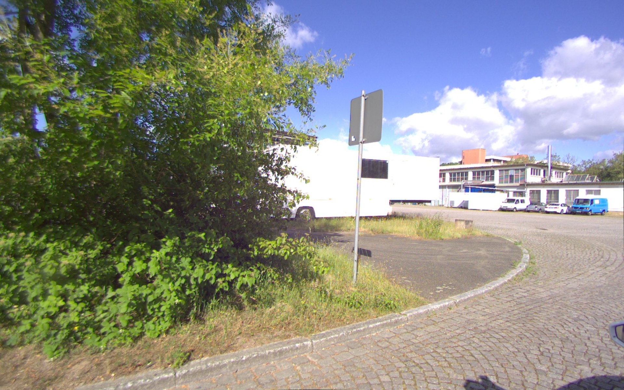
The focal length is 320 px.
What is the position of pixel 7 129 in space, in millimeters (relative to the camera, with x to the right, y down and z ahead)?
(-2385, -509, 2486)

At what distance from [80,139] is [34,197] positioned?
155 cm

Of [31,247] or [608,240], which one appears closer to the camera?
[31,247]

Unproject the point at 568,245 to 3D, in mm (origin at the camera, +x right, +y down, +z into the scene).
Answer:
(8877, 1630, 11161)

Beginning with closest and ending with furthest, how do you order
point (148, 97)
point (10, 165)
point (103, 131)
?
point (148, 97)
point (103, 131)
point (10, 165)

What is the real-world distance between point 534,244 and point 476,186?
53.0 meters

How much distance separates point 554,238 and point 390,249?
9.47 metres

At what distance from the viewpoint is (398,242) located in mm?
10020

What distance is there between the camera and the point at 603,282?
20.4 feet

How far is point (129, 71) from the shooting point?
2147 mm

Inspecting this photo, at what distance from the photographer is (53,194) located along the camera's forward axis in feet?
9.98

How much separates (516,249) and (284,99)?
31.2 ft

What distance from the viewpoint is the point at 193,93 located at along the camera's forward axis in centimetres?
294

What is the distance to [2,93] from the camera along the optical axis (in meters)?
1.99

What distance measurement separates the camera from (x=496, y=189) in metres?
55.9

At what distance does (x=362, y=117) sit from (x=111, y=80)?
351 centimetres

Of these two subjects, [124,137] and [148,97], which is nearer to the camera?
[148,97]

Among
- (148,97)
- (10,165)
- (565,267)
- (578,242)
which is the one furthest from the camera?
(578,242)

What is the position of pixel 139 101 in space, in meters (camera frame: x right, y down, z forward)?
(-1.37, -0.72, 2.52)

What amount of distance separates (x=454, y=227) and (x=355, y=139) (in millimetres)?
10792

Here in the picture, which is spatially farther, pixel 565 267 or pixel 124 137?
pixel 565 267

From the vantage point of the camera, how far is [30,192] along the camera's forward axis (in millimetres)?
3369

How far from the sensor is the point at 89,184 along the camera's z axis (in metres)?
3.70
